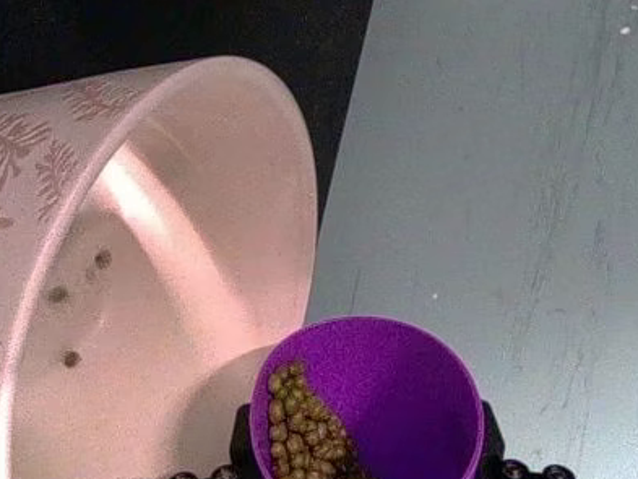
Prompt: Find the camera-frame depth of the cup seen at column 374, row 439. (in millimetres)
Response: Roughly 173 mm.

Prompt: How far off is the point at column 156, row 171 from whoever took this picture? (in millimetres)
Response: Roughly 217 mm.

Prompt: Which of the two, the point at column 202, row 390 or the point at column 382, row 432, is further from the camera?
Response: The point at column 202, row 390.

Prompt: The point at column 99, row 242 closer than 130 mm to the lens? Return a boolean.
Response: False

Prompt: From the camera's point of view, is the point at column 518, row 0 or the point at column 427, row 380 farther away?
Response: The point at column 518, row 0.

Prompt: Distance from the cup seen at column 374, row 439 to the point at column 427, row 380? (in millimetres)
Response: Roughly 25 mm.

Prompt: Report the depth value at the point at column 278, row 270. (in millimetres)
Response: Roughly 226 mm.

